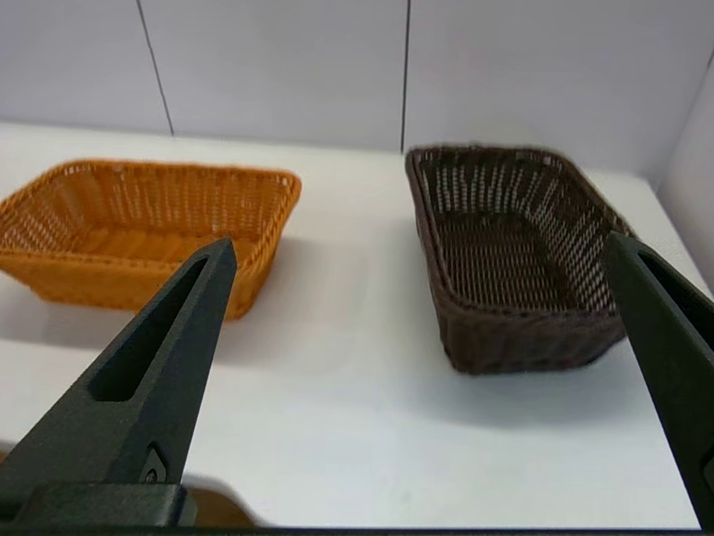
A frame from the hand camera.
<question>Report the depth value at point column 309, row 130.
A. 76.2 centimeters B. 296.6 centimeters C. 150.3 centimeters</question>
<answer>A. 76.2 centimeters</answer>
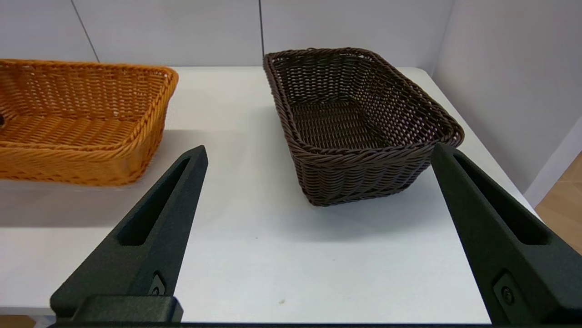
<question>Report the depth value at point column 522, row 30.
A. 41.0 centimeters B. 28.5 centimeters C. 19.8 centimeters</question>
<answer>A. 41.0 centimeters</answer>
